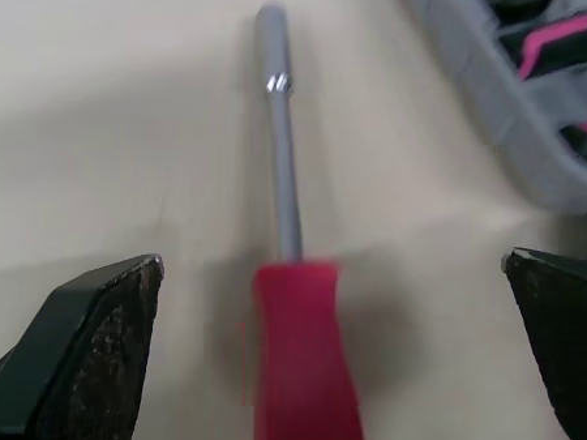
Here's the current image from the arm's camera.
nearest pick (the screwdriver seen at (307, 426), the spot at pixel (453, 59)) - the screwdriver seen at (307, 426)
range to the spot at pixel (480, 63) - 5.5 inches
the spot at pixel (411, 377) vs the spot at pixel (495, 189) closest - the spot at pixel (411, 377)
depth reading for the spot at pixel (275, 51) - 5.8 inches
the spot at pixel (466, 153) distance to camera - 5.5 inches
